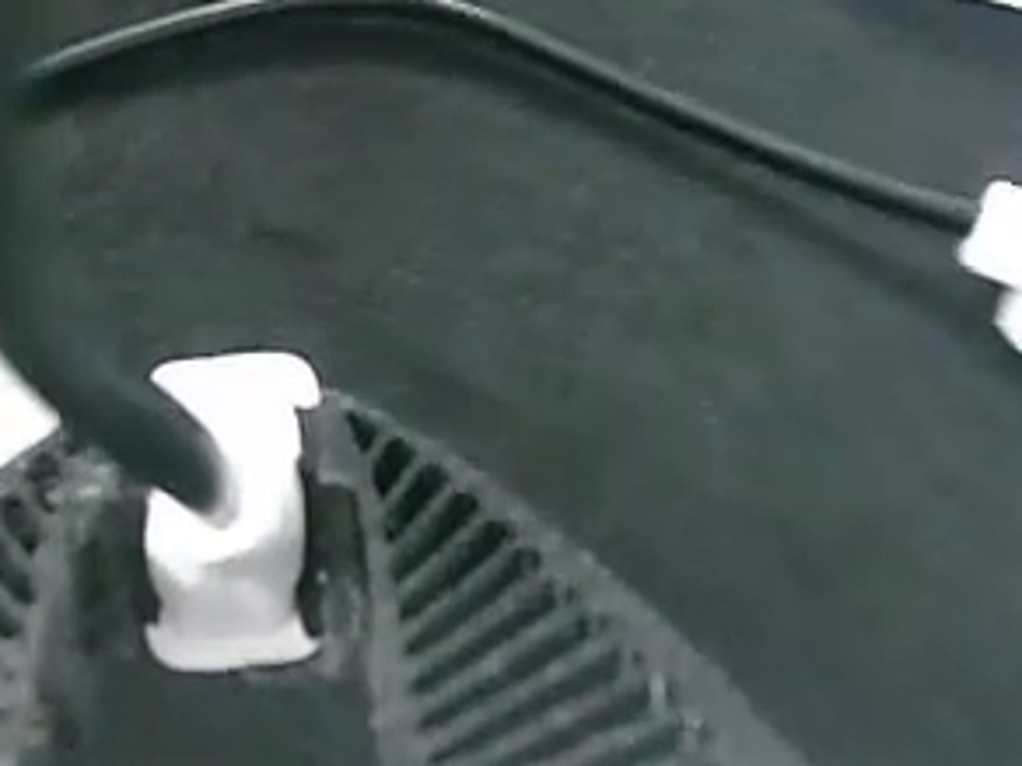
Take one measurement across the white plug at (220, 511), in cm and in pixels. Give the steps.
Real size ≈ 1.2 cm
Endpoints: (145, 511), (306, 513)
Size in the image = √((306 − 145)² + (513 − 511)²) = 161 px
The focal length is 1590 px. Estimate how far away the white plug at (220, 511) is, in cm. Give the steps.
Depth = focal length × real size ÷ size in the image = 1590 × 1.2 ÷ 161 = 11.9 cm
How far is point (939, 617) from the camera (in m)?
0.181
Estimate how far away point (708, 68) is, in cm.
20.3
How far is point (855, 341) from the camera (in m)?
0.191
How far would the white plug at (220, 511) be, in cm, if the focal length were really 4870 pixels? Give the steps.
Depth = focal length × real size ÷ size in the image = 4870 × 1.2 ÷ 161 = 36.3 cm
